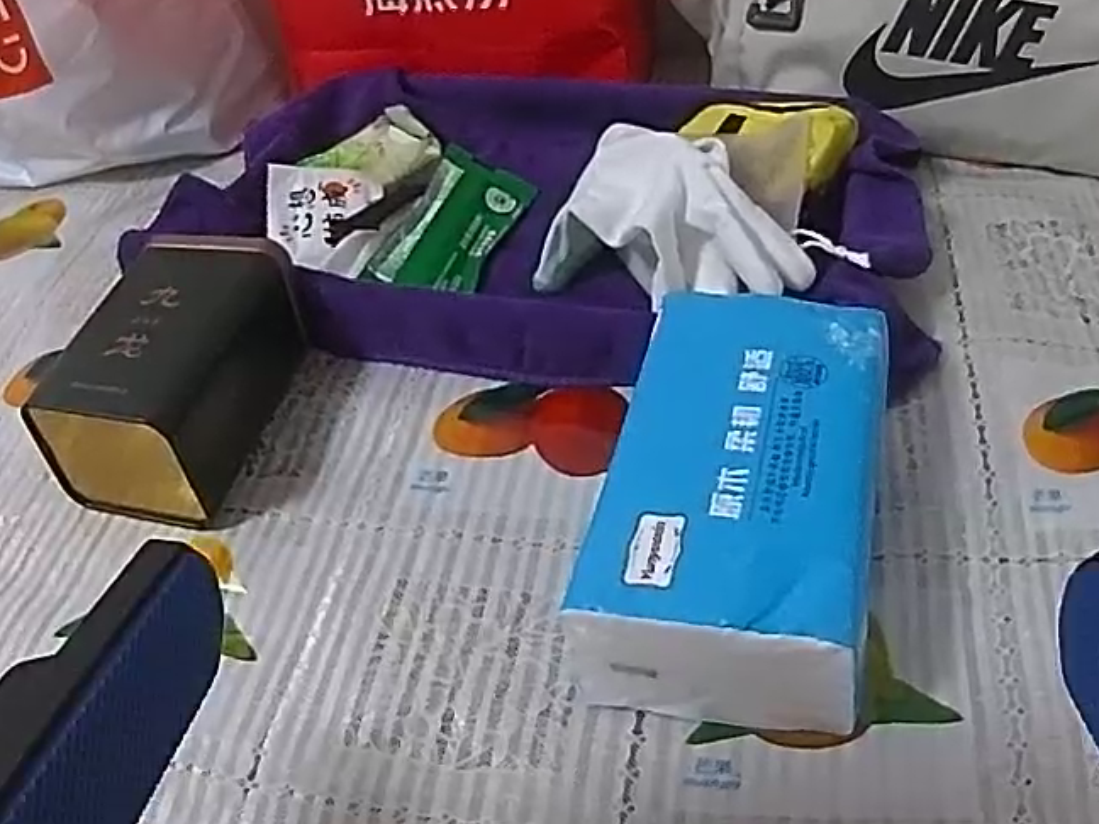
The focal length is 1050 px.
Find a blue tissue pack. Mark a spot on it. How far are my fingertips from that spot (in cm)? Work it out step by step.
Where the fingertips would meet: at (651, 547), depth ≈ 12.9 cm
Blue tissue pack: at (719, 572), depth ≈ 29.7 cm
Forward = object depth − fingertip depth = 29.7 − 12.9 = 16.8 cm
Right of the fingertips ≈ 2.1 cm
Down from the fingertips ≈ 5.5 cm
Distance = √(forward² + right² + down²) = √(16.8² + 2.1² + 5.5²) = 17.8 cm
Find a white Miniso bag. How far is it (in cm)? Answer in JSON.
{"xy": [70, 36], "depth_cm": 54.2}
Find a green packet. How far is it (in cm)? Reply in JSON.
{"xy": [446, 234], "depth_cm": 51.9}
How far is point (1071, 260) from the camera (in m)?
0.498
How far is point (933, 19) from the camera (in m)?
0.545
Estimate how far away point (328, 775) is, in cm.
30.1
